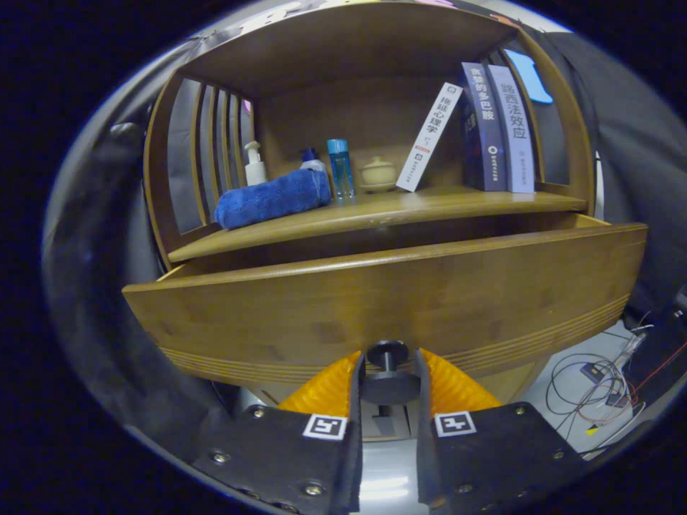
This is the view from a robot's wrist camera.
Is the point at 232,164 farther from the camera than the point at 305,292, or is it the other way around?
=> The point at 232,164
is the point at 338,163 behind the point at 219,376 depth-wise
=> Yes
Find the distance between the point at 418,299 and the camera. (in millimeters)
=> 122 mm
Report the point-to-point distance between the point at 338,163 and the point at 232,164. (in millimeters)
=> 224 mm
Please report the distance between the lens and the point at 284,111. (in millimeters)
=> 463 mm
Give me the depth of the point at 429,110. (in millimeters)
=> 425 mm
